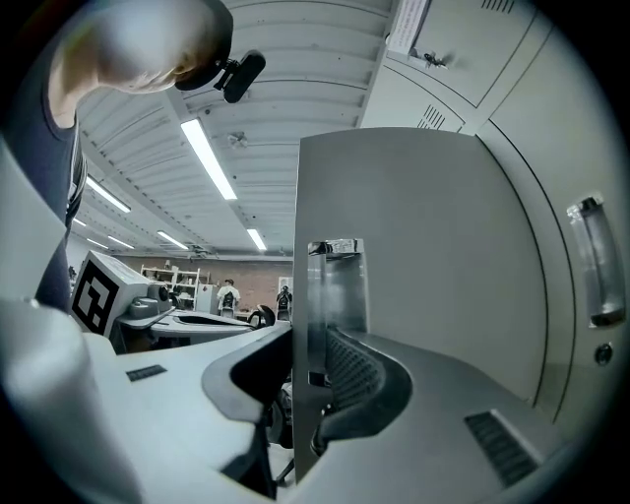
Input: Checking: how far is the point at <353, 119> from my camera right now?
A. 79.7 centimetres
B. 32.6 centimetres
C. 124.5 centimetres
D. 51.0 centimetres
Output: C
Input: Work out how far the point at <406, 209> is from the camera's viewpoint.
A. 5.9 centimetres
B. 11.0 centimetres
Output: B
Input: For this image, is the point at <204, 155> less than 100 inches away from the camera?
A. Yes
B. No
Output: A
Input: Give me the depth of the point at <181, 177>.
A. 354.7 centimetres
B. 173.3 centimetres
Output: B
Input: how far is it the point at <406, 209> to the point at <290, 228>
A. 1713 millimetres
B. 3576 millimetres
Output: B
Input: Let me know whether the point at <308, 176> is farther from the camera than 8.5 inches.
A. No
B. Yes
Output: A
